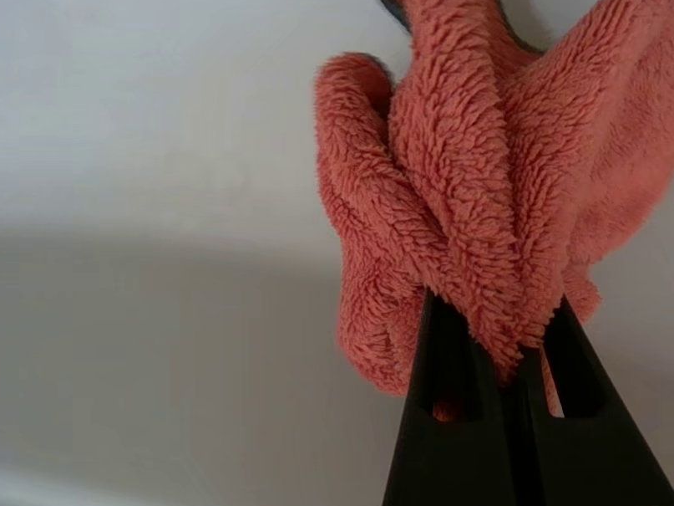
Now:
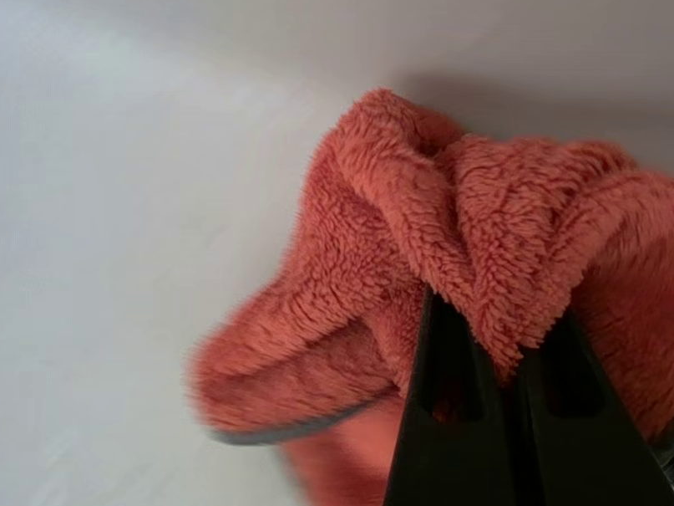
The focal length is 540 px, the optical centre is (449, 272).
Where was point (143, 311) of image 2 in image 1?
out of view
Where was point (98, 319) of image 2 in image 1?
out of view
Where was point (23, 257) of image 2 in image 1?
out of view
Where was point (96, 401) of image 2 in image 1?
out of view
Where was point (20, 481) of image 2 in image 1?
out of view
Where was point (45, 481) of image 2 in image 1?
out of view
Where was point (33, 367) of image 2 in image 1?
out of view
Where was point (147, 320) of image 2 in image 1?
out of view
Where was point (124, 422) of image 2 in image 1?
out of view
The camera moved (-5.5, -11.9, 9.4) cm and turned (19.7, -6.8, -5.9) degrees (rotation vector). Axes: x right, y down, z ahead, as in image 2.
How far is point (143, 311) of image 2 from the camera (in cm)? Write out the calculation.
Same point in image 1: out of view, so can't triangulate
Estimated depth ≈ 17.1 cm
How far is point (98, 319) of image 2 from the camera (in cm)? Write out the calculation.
Same point in image 1: out of view, so can't triangulate
Estimated depth ≈ 17.2 cm
